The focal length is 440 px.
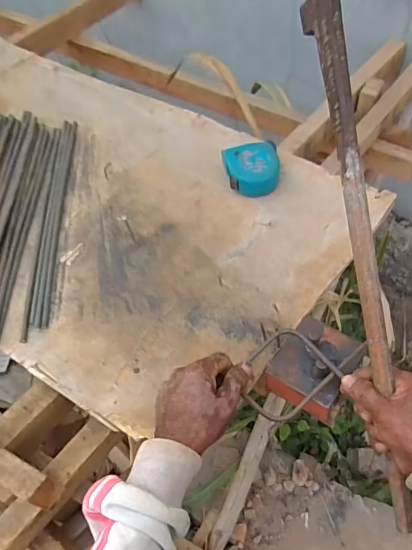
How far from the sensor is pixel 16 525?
0.504 m

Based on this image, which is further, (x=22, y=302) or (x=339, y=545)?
(x=339, y=545)

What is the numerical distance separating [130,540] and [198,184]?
1.757 feet

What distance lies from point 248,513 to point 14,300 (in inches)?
40.34

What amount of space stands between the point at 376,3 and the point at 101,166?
0.740 metres

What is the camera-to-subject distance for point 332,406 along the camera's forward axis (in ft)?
1.568

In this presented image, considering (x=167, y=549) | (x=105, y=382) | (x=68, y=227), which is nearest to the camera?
(x=167, y=549)

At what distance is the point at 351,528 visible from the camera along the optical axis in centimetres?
119.0

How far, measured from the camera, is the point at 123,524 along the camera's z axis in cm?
34.0

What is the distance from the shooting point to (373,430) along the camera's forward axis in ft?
1.372

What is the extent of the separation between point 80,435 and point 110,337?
0.136 m

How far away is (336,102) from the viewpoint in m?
0.403

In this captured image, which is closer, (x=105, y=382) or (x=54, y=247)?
(x=105, y=382)

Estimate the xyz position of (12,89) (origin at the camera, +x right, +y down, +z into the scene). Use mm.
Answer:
(-344, -319, 962)

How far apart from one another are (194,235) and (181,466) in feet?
1.209

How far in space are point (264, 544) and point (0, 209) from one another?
1.136 meters

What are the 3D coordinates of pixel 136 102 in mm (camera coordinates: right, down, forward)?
(-112, -287, 888)

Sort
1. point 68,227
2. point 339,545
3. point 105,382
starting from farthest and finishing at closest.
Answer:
point 339,545 → point 68,227 → point 105,382

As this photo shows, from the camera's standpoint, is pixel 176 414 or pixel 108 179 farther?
pixel 108 179

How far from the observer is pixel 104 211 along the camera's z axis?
0.724 meters

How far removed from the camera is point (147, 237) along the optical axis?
0.677m

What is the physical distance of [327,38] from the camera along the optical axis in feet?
1.306

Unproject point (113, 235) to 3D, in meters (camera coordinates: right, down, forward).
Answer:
(-0.129, -0.045, 0.690)
